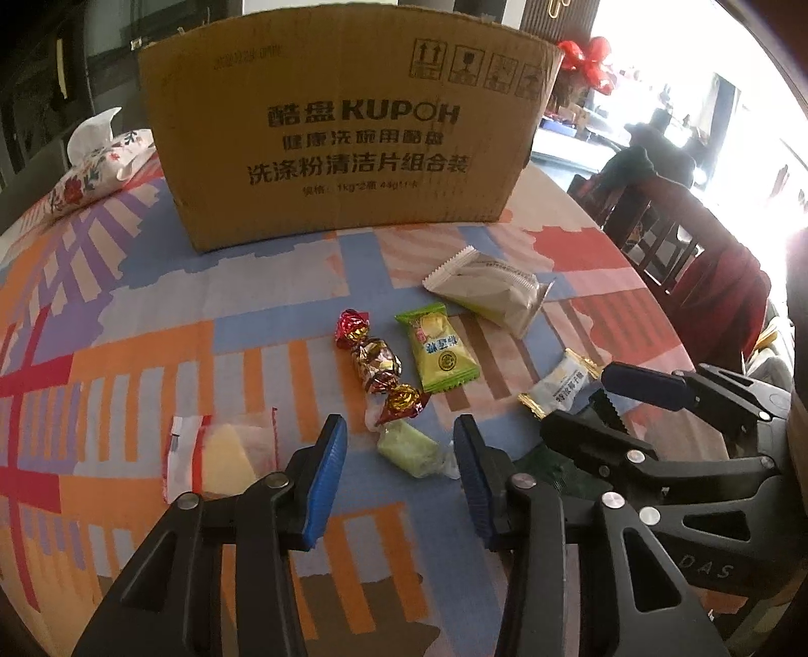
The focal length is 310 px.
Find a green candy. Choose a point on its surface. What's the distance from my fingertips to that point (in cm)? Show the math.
Where the fingertips would meet: at (399, 424), depth ≈ 13.1 cm
Green candy: at (409, 449), depth ≈ 11.7 cm
Forward = object depth - fingertip depth = 11.7 - 13.1 = -1.4 cm
Right of the fingertips ≈ 0.4 cm
Down from the fingertips ≈ 0.7 cm
Straight-line distance = √(forward² + right² + down²) = √((-1.4)² + 0.4² + 0.7²) = 1.6 cm
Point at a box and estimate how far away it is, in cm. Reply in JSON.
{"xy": [347, 132], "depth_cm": 13.5}
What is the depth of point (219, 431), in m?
0.114
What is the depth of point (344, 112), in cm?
12.4
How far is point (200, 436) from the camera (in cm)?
11.1
